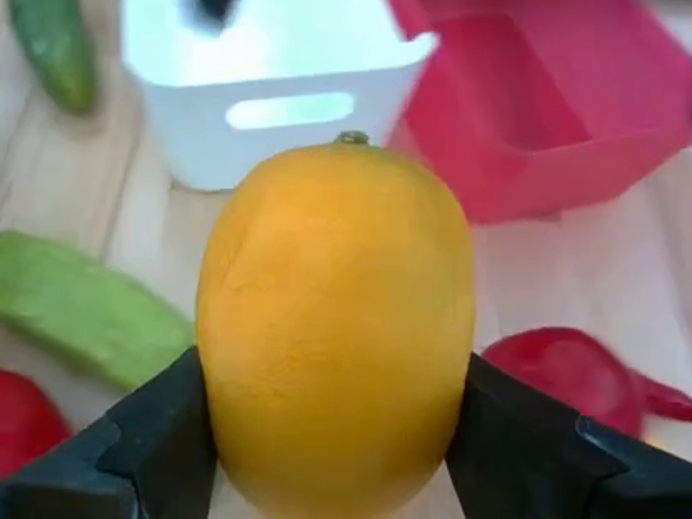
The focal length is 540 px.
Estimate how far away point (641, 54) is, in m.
0.29
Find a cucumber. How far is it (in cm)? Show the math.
Pixel: (82, 309)
Edge pixels: (45, 347), (94, 262)
Size in the image = sqrt((94 - 45)^2 + (347 - 262)^2) = 98 px
Real size ≈ 4.0 cm
Distance from the camera = focal length * real size / size in the image = 540 * 4.0 / 98 = 22.0 cm
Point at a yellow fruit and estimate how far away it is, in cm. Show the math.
Pixel: (334, 301)
Edge pixels: (199, 338), (471, 338)
Size in the image = 471 - 199 = 272 px
Real size ≈ 4.6 cm
Distance from the camera = focal length * real size / size in the image = 540 * 4.6 / 272 = 9.1 cm
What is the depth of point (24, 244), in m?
0.23
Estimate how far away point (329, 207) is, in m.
0.09
